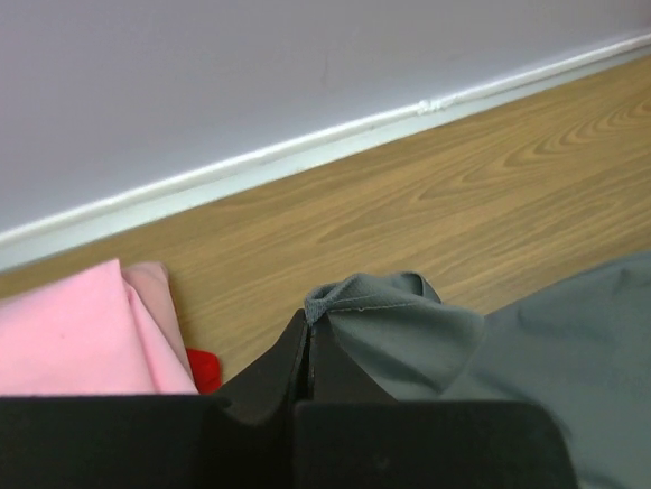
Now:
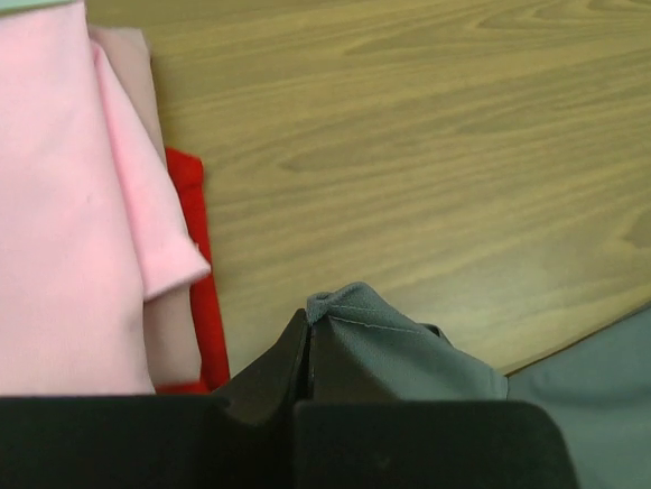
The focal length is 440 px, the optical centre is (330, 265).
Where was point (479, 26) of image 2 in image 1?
[420, 198]
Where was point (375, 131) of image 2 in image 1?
hidden
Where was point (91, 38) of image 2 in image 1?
[125, 282]
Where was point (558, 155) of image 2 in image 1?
[502, 294]
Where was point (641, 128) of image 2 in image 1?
[566, 258]
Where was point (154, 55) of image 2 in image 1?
[170, 274]
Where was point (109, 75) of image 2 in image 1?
[141, 310]
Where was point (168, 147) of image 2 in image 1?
[188, 348]
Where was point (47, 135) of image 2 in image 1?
[103, 374]
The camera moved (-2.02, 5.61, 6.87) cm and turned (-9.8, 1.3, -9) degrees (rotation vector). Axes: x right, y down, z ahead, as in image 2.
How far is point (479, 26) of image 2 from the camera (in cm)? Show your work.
Match in image 1: (420, 198)
Lens distortion: small
With the camera's turn undone = (420, 198) rotated by (9.8, -1.3, 9) degrees = (429, 134)
Disparity in y = 134 - 26 = 108 px
Pixels from centre = 134 - 265 = -131 px
Depth = (focal length * move down - pixels from centre * move ahead) / disparity = (440 * 5.61 - (-131) * 6.87) / 108 = (2468.4 - (-899.97)) / 108 = 3368.37 / 108 = 31.2 cm
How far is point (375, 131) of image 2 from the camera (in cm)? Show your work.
Match in image 1: hidden, so can't triangulate
Depth by eye ≈ 27.4 cm
